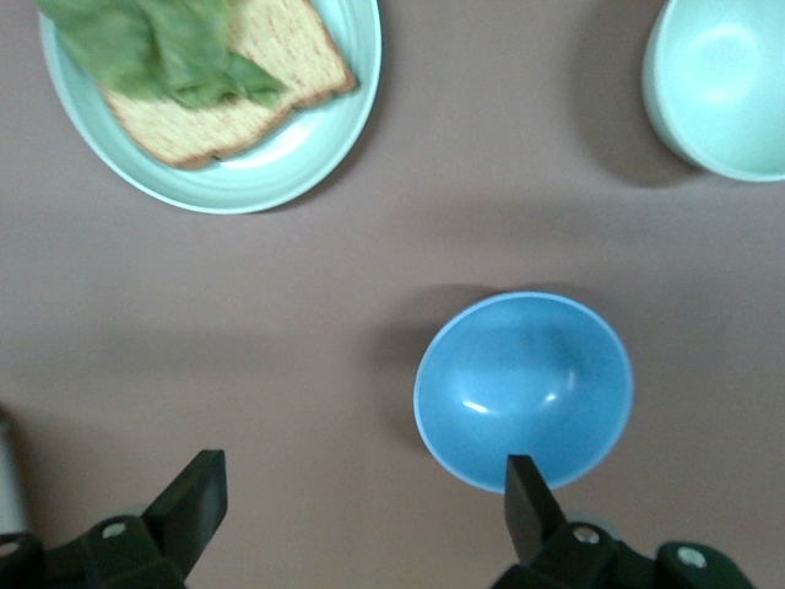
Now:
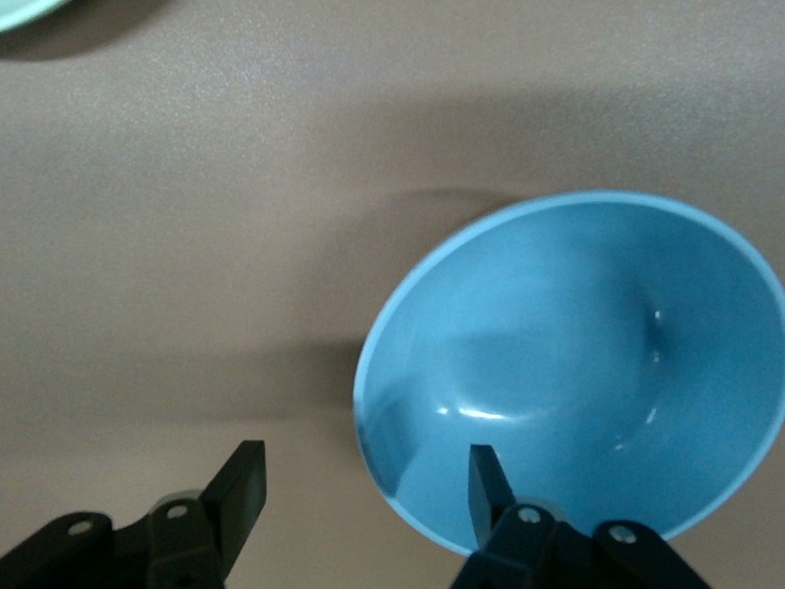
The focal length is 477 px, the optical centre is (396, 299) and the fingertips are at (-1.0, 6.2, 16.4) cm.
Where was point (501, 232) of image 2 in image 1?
[487, 309]
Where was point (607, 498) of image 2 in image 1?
[548, 453]
